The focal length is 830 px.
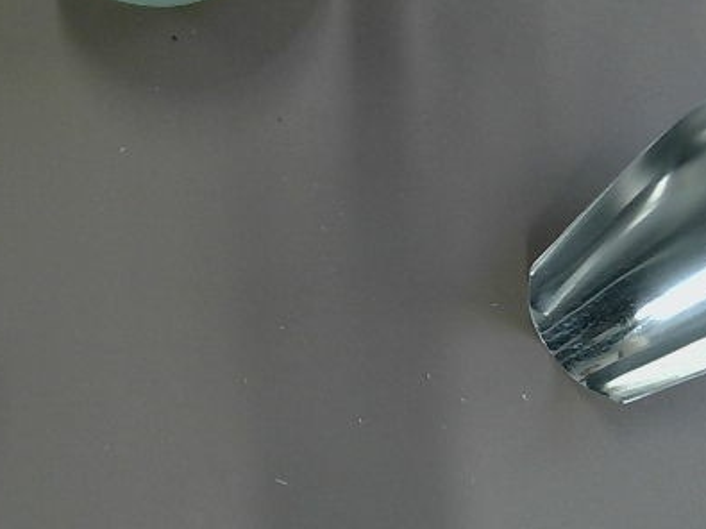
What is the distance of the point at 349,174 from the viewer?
1.261 ft

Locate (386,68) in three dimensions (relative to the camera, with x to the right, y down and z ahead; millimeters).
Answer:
(16, -89, 385)

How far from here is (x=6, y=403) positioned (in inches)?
16.09

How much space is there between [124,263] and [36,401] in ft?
0.26

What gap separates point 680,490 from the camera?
34.3cm

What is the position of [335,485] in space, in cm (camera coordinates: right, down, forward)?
(-0.8, 10.1, 37.3)

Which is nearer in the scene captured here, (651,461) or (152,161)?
(651,461)

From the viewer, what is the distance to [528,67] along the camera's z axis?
372 millimetres

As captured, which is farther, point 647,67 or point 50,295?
point 50,295

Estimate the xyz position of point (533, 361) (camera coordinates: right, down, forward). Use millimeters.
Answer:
(80, 43, 361)

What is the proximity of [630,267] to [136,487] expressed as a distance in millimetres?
247

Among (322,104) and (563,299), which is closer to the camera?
(563,299)

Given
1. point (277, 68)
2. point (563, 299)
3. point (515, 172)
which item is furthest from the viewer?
point (277, 68)

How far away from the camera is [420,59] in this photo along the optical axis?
38.2cm

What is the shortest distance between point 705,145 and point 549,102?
2.87 inches

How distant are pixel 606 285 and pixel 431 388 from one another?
9.0 cm

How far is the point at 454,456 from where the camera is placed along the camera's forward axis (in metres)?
0.36

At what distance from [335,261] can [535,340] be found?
3.85 inches

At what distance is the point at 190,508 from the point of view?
386mm

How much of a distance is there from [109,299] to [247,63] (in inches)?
5.09

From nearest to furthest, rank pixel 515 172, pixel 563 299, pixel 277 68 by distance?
pixel 563 299, pixel 515 172, pixel 277 68

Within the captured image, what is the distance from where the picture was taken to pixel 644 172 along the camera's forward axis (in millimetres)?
331

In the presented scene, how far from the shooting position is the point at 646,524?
1.131ft
